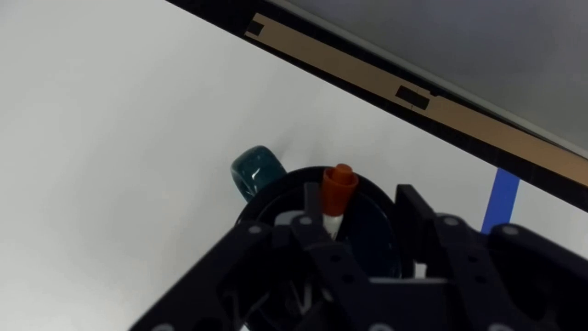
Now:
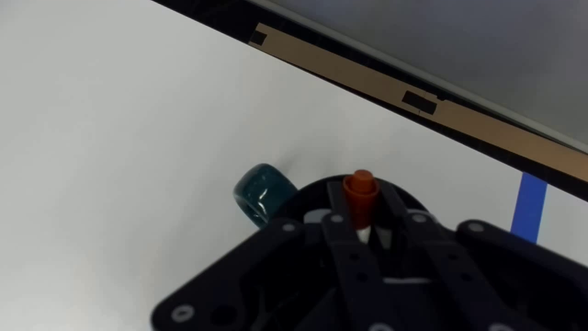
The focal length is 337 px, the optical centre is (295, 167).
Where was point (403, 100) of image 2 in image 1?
[396, 94]
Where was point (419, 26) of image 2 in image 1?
[414, 22]
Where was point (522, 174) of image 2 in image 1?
[497, 169]
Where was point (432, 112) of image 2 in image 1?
[424, 107]
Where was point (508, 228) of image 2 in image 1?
[481, 219]
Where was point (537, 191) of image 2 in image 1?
[510, 186]
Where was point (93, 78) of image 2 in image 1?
[91, 66]
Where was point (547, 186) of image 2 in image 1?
[520, 182]
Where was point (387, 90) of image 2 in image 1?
[381, 84]
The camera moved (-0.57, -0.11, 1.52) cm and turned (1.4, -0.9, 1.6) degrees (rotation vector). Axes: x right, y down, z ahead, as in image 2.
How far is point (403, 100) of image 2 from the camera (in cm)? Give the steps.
In image 1: (396, 94)
Lens distortion: small
Without the rotation = (396, 94) rotated by (-1.4, 0.9, -1.6) degrees = (399, 99)
Parallax in x = 399 - 403 = -4 px, too small to triangulate
Depth: about 116.6 cm
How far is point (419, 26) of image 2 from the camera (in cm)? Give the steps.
In image 1: (414, 22)
Lens distortion: small
Without the rotation = (414, 22) rotated by (-1.4, 0.9, -1.6) degrees = (415, 28)
Parallax in x = 415 - 419 = -4 px, too small to triangulate
Depth: about 98.6 cm
